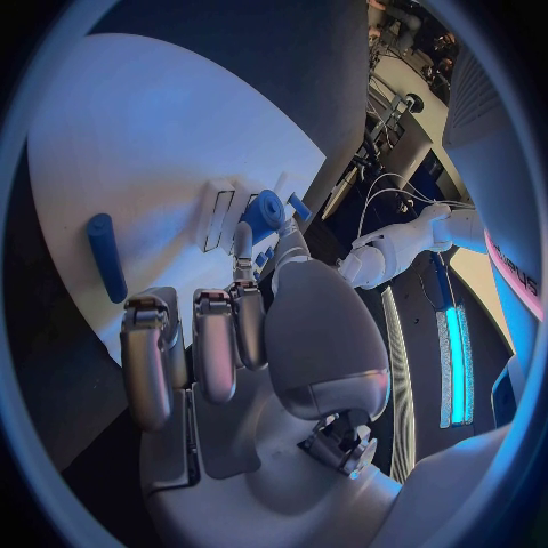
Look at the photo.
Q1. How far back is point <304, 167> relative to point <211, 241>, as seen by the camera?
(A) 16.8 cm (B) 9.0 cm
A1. (B)

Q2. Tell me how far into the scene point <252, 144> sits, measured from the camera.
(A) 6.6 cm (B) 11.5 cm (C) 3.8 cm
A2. (B)

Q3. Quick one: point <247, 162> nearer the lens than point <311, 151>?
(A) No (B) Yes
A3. (B)

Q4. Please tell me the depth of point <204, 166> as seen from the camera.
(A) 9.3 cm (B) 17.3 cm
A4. (A)

